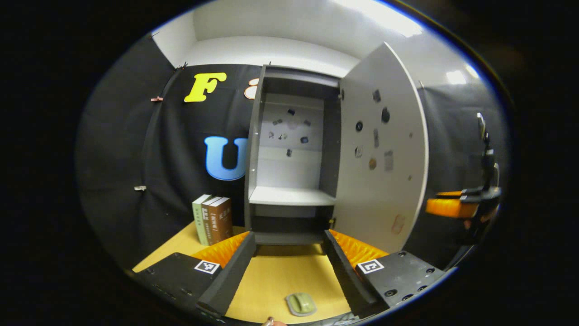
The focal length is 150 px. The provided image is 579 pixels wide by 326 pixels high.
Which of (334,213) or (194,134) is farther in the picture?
(194,134)

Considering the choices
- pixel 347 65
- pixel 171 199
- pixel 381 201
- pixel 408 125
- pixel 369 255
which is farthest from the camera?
pixel 347 65

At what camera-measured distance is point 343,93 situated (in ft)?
1.747

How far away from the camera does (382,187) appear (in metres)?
0.308

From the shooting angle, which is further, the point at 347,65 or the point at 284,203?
the point at 347,65

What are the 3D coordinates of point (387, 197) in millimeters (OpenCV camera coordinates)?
(243, 90, 286)

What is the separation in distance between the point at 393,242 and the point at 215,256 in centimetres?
35.6

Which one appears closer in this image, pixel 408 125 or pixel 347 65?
pixel 408 125

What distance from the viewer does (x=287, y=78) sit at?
54.0 centimetres

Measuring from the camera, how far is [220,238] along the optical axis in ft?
1.661

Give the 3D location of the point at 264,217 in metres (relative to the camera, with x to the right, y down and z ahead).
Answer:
(-0.126, 0.313, 0.716)

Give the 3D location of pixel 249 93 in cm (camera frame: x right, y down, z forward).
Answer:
(-28.7, -59.5, 91.7)

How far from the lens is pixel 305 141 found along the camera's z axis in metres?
0.811

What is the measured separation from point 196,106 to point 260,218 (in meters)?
0.934

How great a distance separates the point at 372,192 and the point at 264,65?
2.307 ft

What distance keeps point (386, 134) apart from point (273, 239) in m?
0.558

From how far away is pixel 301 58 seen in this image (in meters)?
1.067

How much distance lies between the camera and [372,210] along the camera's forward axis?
33.0cm

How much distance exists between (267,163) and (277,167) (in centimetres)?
6.4

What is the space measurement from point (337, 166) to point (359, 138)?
20.9 cm

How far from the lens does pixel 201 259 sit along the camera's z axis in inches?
2.75

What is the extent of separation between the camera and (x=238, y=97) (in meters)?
0.895

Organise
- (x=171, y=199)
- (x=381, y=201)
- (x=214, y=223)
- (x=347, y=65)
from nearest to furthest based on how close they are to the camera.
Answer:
(x=381, y=201) < (x=214, y=223) < (x=171, y=199) < (x=347, y=65)
